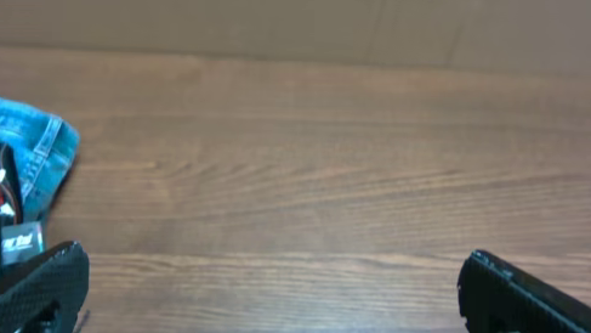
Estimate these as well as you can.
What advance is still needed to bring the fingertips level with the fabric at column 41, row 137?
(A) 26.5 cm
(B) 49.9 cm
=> (A)
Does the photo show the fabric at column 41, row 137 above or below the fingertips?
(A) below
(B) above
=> (B)
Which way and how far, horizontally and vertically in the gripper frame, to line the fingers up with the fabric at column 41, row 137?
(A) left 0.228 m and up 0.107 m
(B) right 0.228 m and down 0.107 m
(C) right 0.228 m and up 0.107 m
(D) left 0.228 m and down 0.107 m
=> (D)
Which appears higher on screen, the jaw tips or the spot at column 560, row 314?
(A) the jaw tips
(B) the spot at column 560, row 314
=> (A)
